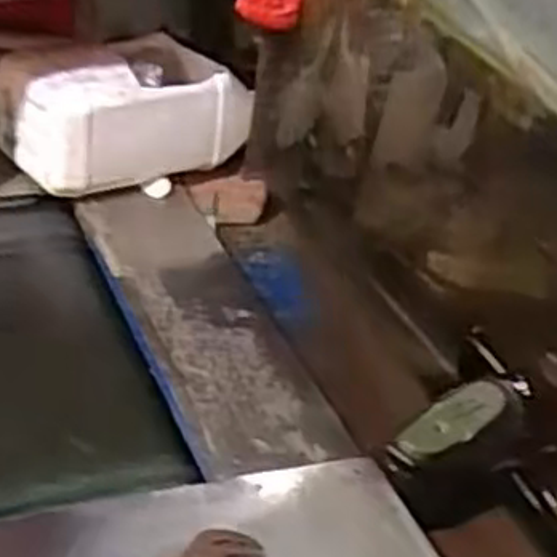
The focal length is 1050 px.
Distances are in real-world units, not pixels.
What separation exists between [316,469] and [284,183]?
0.507 metres

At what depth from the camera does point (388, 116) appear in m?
1.087

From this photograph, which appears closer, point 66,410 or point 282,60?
point 66,410

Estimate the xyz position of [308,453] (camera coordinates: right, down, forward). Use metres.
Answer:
(0.023, 0.143, 0.867)

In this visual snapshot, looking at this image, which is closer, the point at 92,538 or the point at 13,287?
the point at 92,538

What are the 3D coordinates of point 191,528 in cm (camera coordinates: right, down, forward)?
(-6.5, 18.5, 77.4)

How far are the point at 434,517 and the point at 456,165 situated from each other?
0.360 m

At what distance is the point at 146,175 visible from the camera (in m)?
1.206

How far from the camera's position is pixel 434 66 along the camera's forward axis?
105.8 centimetres

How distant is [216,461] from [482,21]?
1.401 ft

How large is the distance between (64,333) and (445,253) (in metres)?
0.438

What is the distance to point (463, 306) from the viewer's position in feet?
3.956

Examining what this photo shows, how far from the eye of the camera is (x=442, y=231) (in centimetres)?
117.2

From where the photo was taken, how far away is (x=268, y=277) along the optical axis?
3.881 feet

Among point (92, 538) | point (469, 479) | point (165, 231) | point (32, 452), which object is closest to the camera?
point (92, 538)

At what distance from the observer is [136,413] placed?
35.56 inches

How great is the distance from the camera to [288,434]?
0.886 meters

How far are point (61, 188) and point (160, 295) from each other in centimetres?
20.8

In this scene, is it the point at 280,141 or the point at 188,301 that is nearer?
the point at 188,301

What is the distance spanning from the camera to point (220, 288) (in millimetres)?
1067

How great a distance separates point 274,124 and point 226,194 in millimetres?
98

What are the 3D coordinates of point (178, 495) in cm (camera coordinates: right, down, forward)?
(-7.7, 16.6, 80.1)

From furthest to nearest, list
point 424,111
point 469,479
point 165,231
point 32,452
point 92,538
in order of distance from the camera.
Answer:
1. point 165,231
2. point 424,111
3. point 469,479
4. point 32,452
5. point 92,538
